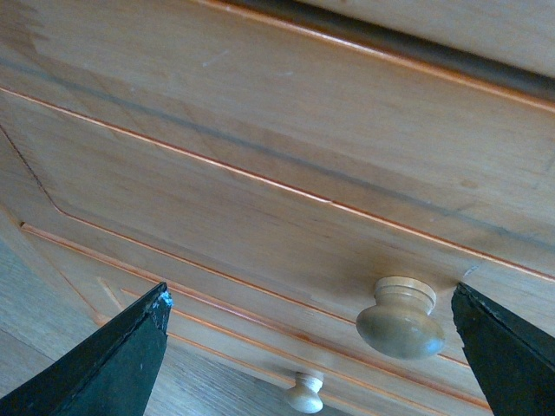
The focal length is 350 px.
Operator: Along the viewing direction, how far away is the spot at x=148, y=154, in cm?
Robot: 9.5cm
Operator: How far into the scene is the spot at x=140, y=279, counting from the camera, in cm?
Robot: 18.7cm
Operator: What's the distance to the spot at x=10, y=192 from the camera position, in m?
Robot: 0.151m
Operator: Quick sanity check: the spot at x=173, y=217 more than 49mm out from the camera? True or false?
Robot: true
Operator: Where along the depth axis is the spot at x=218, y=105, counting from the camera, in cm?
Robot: 7.4cm
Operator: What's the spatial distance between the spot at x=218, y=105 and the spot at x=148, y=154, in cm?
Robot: 3.2cm
